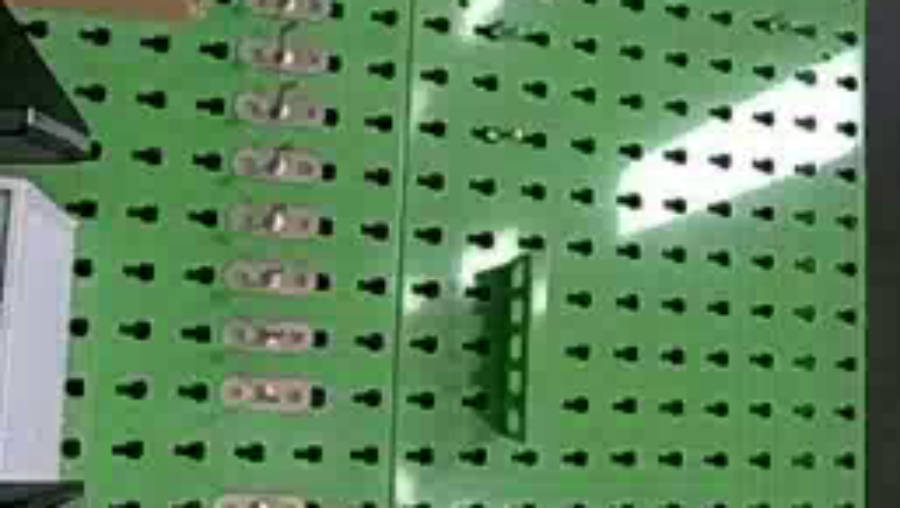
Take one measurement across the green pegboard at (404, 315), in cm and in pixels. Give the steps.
True size: about 85.1 cm
Endpoints: (78, 315), (863, 315)
Size in pixels = 863 - 78 = 785 px
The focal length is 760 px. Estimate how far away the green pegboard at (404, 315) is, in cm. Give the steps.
Depth = focal length * true size / size in pixels = 760 * 85.1 / 785 = 82.4 cm
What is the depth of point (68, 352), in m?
0.698
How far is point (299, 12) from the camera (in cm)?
76.4
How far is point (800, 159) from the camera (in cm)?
87.0
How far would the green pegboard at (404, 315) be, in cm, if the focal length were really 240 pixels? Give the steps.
Depth = focal length * true size / size in pixels = 240 * 85.1 / 785 = 26.0 cm
